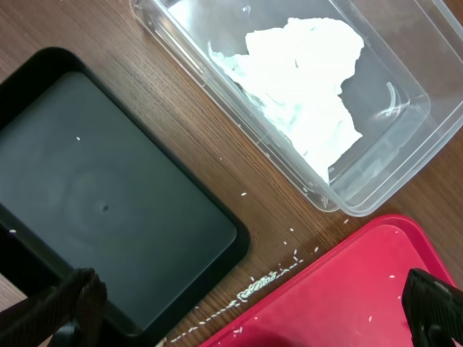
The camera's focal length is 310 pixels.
- If the robot picked up the black tray at pixel [72, 194], which way would it have to carry it in the image to reach the red serving tray at pixel [334, 307], down or up?
= down
- So in this shot, is the red serving tray at pixel [334, 307] right or left of the black tray at pixel [72, 194]?
= right
